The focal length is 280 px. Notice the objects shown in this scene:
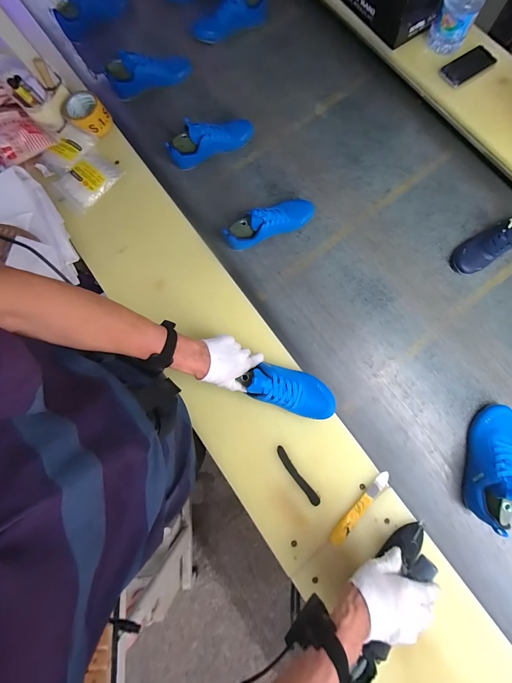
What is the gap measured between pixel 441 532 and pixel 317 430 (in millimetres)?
346

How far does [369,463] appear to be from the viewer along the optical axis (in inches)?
24.17

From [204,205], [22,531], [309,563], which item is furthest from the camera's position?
[204,205]

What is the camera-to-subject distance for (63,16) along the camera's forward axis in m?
0.786

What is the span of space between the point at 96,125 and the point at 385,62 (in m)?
0.884

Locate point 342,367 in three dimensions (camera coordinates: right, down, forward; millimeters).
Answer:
(222, 57, 695)

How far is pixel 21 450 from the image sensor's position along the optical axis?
237 millimetres

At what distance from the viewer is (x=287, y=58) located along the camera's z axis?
78.7 cm

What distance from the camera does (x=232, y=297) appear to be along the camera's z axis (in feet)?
2.217

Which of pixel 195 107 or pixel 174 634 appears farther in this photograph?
pixel 174 634

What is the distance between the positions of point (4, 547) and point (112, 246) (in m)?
0.669

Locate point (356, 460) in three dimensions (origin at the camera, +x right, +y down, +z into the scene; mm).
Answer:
(222, 248, 618)

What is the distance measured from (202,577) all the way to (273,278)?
134.1 centimetres

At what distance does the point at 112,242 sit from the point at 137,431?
0.554 meters

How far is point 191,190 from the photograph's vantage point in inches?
30.03

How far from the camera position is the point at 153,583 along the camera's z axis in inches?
37.56

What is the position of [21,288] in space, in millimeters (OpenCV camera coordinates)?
(-232, -57, 302)

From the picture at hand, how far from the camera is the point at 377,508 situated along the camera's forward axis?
602 mm

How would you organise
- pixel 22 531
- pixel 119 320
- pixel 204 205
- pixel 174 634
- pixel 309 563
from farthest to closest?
pixel 174 634 > pixel 204 205 > pixel 309 563 > pixel 119 320 > pixel 22 531

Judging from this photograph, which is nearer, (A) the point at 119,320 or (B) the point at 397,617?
(A) the point at 119,320

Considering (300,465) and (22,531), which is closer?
(22,531)

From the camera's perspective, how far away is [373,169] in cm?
73.1

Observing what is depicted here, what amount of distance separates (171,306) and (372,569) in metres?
0.627
